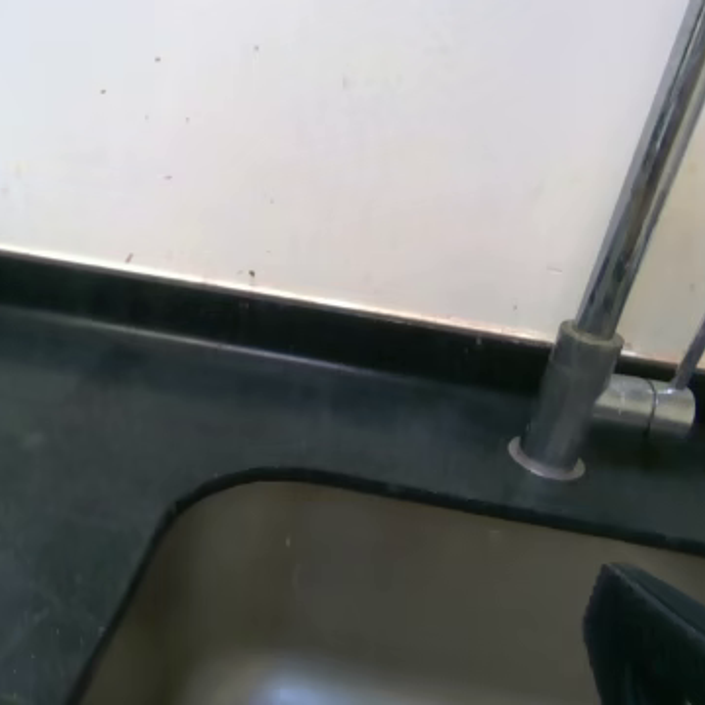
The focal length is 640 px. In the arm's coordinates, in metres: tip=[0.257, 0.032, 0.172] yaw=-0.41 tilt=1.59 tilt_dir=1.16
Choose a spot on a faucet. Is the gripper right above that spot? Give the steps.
Faucet: pixel (633, 234)
Spot straight below the gripper: below the picture
Gap right in the picture ≈ 0.193 m
Gap up in the picture ≈ 0.278 m
Picture right, in the arm's axes = (cos(yaw), sin(yaw)) = (cos(-0.41), sin(-0.41)) = (0.917, -0.399)
Picture up, in the arm's axes = (-sin(yaw), cos(yaw)) = (0.399, 0.917)
Move = gap right * picture right + gap up * picture up = 0.193 * (0.917, -0.399) + 0.278 * (0.399, 0.917) = (0.288, 0.178) m
Target = tip + move = (0.257, 0.032) + (0.288, 0.178) = (0.545, 0.210) m
Distance to move = sqrt(0.288^2 + 0.178^2) = 0.339 m
Lined up (within 0.02 m)? 0.339 >= 0.02, so no
